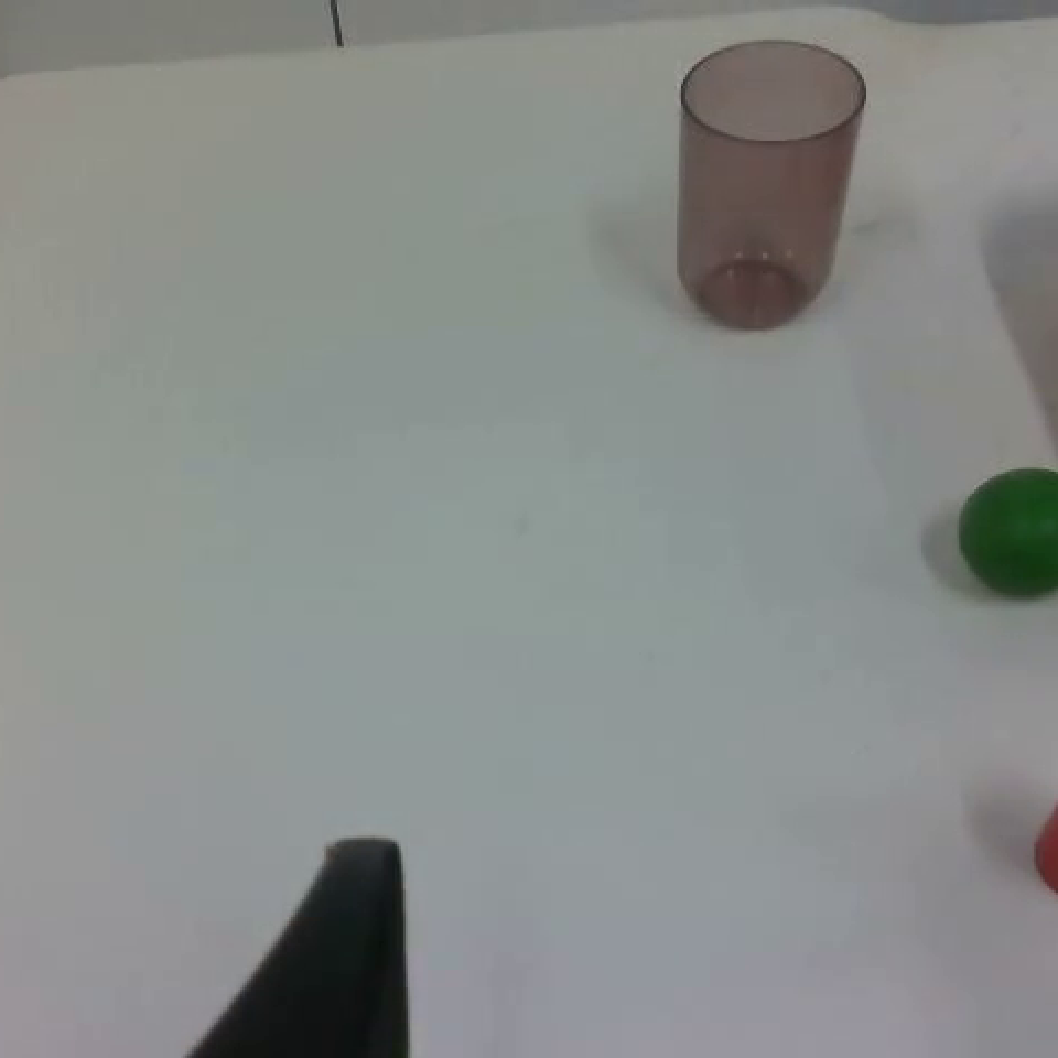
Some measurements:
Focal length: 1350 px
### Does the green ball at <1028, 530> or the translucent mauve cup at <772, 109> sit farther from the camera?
The translucent mauve cup.

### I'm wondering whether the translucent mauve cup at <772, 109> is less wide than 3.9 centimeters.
No.

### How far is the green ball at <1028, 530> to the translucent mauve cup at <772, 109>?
8.4 inches.

